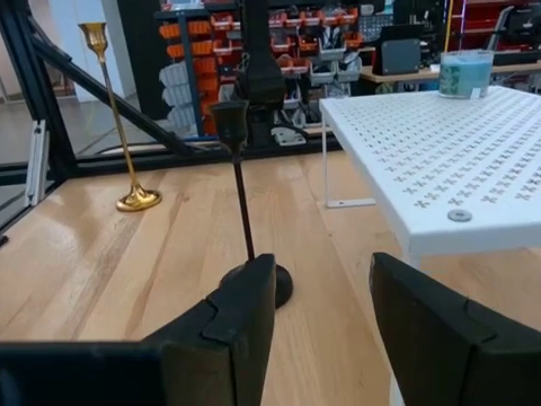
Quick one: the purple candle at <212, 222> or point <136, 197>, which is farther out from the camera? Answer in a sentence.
I'd need a view that shows the purple candle, and this one doesn't.
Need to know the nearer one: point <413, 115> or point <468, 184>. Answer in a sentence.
Point <468, 184> is closer to the camera.
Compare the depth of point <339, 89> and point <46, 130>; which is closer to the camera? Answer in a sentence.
Point <46, 130> is closer to the camera.
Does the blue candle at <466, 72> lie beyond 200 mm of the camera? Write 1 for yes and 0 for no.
1
